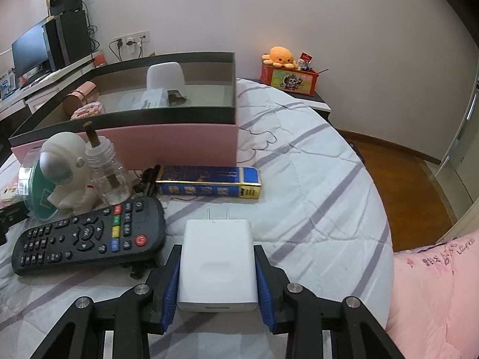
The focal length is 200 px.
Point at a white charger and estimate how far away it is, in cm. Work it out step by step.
Pixel: (217, 261)
Endpoints: (180, 260), (254, 260)
Size in pixels = 254 − 180 = 74 px
Physical size ≈ 3.8 cm
Distance from the camera = focal length × physical size ÷ size in pixels = 200 × 3.8 ÷ 74 = 10.3 cm
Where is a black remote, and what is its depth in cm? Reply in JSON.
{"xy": [127, 233], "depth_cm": 11.1}
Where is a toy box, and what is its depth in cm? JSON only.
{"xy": [285, 79], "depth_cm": 99.7}
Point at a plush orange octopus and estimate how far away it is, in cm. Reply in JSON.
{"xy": [279, 57], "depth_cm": 89.9}
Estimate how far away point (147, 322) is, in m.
0.06
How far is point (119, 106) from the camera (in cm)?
19.5
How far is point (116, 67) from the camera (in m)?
0.29
